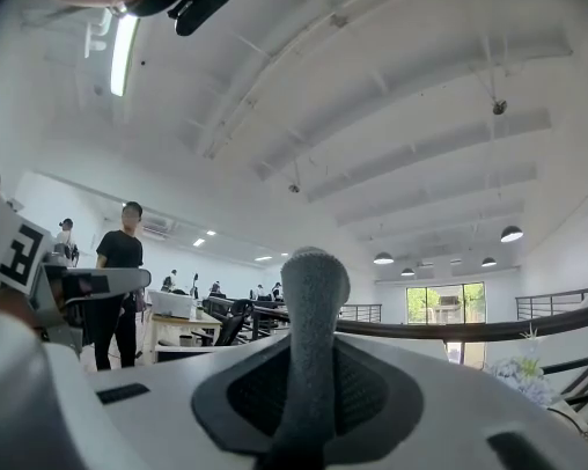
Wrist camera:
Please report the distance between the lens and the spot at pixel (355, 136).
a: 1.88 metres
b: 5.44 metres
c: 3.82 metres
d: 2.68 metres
d

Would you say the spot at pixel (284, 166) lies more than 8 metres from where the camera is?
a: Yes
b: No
b

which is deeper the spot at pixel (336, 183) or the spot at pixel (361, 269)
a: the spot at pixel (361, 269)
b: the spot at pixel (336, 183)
a

